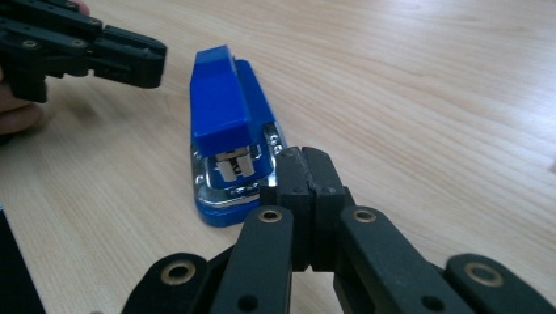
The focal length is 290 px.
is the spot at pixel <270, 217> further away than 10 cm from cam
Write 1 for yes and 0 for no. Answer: 0
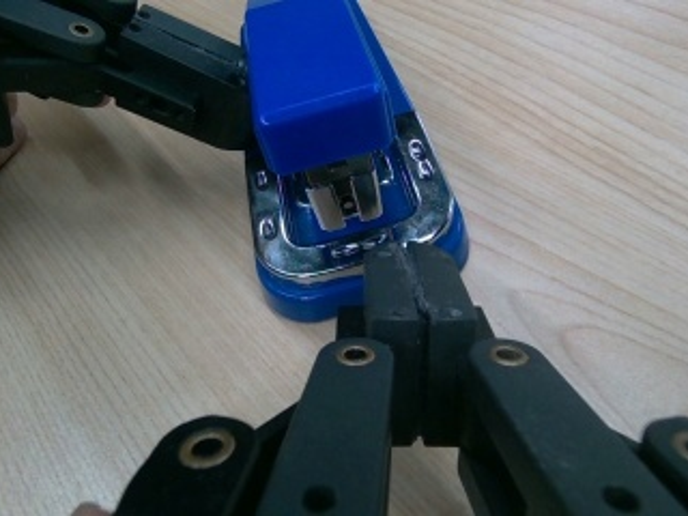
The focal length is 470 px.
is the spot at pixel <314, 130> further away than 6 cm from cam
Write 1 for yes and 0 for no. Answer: 1
